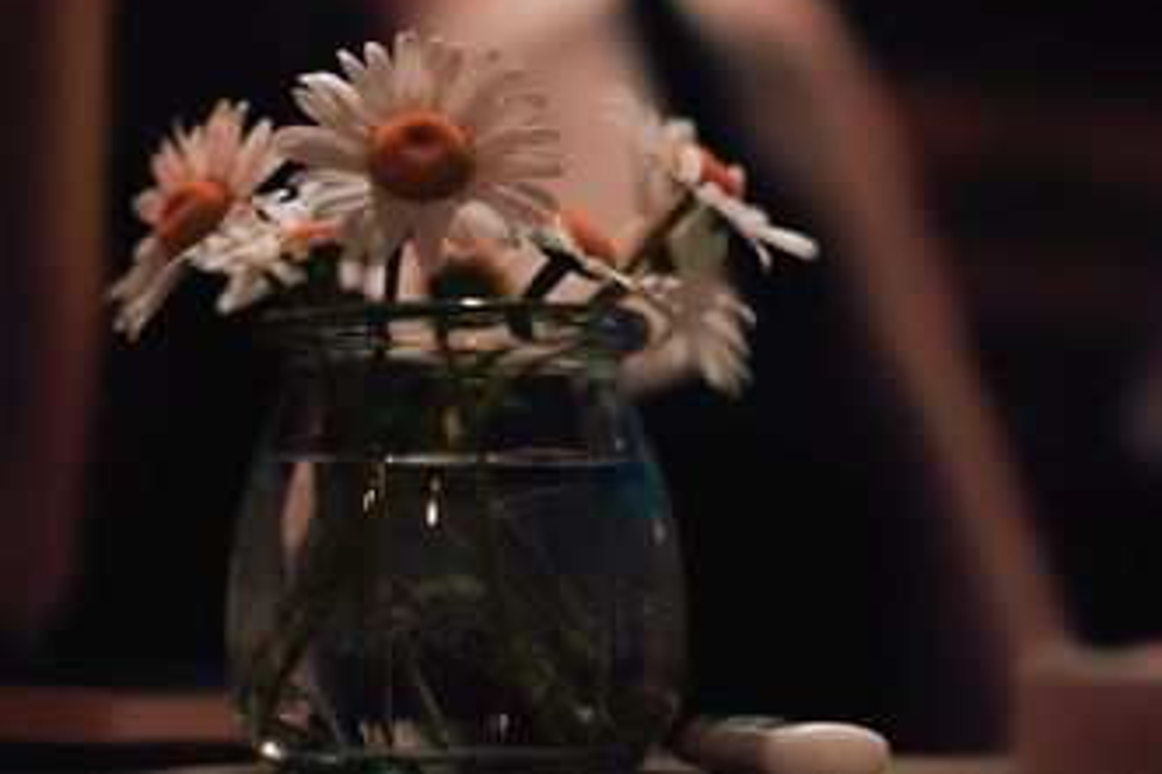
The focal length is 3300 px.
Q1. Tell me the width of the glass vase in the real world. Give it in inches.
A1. 3.1 inches

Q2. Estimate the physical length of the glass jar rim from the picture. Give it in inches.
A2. 2.5 inches

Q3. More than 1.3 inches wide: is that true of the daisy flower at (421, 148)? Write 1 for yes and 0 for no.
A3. 1

